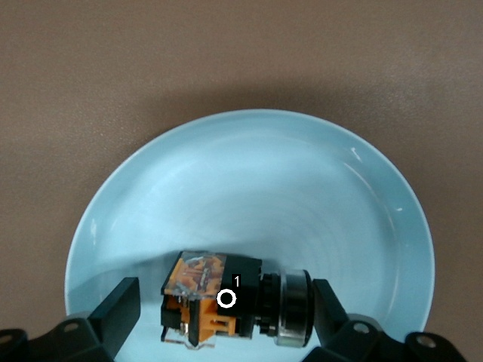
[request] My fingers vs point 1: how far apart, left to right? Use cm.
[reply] My estimate is 0.3 cm to the right.
